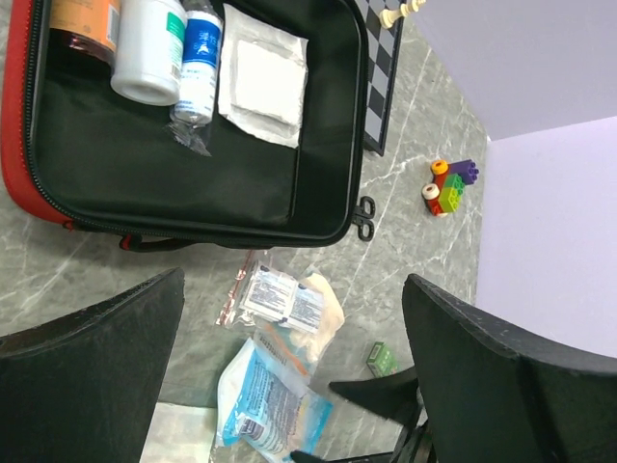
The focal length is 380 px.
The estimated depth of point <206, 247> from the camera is 34.4 cm.
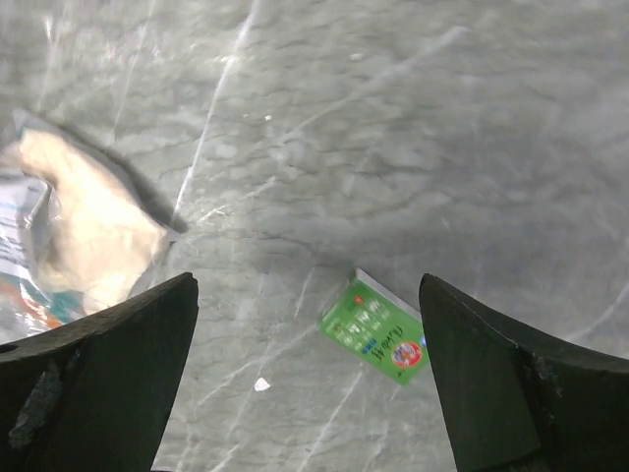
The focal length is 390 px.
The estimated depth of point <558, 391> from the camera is 6.1 cm.
